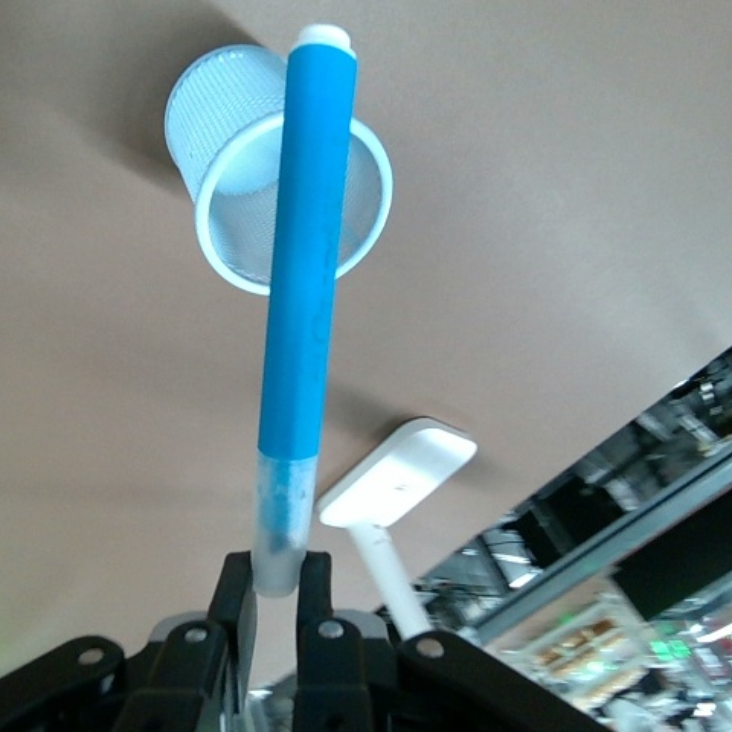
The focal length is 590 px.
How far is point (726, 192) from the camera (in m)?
0.505
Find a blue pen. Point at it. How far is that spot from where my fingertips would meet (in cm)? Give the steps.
Where the fingertips would meet: at (277, 583), depth ≈ 16.4 cm
Blue pen: at (321, 77), depth ≈ 11.6 cm
Forward = object depth - fingertip depth = 11.6 - 16.4 = -4.8 cm
Right of the fingertips ≈ 1.2 cm
Down from the fingertips ≈ -11.8 cm
Straight-line distance = √(forward² + right² + down²) = √((-4.8)² + 1.2² + (-11.8)²) = 12.8 cm
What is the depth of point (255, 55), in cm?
27.8
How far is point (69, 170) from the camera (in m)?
0.303
